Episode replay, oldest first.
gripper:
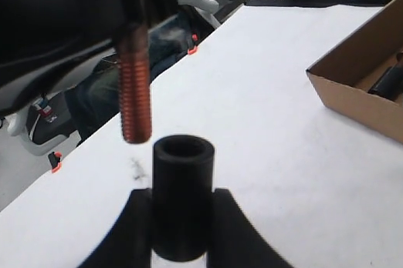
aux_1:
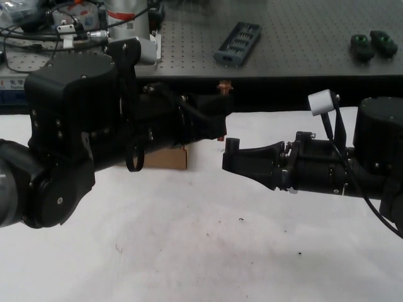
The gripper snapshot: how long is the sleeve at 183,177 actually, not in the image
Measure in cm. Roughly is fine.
4
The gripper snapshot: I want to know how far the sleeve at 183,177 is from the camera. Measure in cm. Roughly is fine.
10
